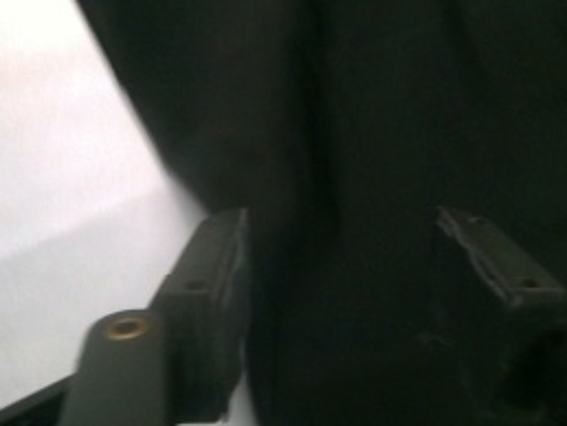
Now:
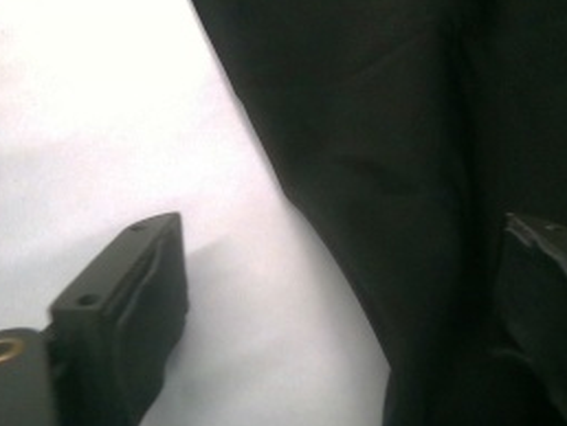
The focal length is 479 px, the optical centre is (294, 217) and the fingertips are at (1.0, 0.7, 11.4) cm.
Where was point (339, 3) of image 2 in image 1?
[204, 12]
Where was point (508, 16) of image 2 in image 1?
[333, 35]
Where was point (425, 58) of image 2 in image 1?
[272, 63]
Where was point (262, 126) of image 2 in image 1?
[143, 110]
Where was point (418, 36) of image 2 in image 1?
[269, 47]
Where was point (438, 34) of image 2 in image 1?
[284, 46]
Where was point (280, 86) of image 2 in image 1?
[157, 78]
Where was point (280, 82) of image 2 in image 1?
[157, 74]
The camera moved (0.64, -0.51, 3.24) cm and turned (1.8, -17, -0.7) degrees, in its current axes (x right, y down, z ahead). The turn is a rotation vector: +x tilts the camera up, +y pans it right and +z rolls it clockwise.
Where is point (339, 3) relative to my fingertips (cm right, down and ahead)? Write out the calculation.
In image 1: (204, 12)
Lens distortion: small
Without the rotation = (204, 12) rotated by (-1.8, 17, 0.7) degrees = (350, 31)
Disparity in y = 31 - 3 = 28 px
Pixels from centre = 31 - 217 = -186 px
Depth = (focal length * move down - pixels from centre * move ahead) / disparity = (479 * (-0.51) - (-186) * 3.24) / 28 = (-244.29 - (-602.64)) / 28 = 358.35 / 28 = 12.8 cm
Right of the camera = (x - centre x) * depth / focal length = (339 - 294) * 12.8 / 479 = 1.2 cm
Down from the camera = (y - centre y) * depth / focal length = (3 - 217) * 12.8 / 479 = -5.7 cm
Offset = (right, down, depth) - fingertips = (1.2, -5.7, 12.8) - (1.0, 0.7, 11.4) = (0.2, -6.4, 1.4) cm
Between the fingers? no
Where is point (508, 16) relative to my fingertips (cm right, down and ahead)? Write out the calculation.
In image 1: (333, 35)
Lens distortion: small
Without the rotation = (333, 35) rotated by (-1.8, 17, 0.7) degrees = (485, 41)
Disparity in y = 41 - 16 = 25 px
Pixels from centre = 41 - 217 = -176 px
Depth = (focal length * move down - pixels from centre * move ahead) / disparity = (479 * (-0.51) - (-176) * 3.24) / 25 = (-244.29 - (-570.24)) / 25 = 325.95 / 25 = 13.0 cm
Right of the camera = (x - centre x) * depth / focal length = (508 - 294) * 13.0 / 479 = 5.8 cm
Down from the camera = (y - centre y) * depth / focal length = (16 - 217) * 13.0 / 479 = -5.5 cm
Offset = (right, down, depth) - fingertips = (5.8, -5.5, 13.0) - (1.0, 0.7, 11.4) = (4.8, -6.2, 1.6) cm
Between the fingers? no
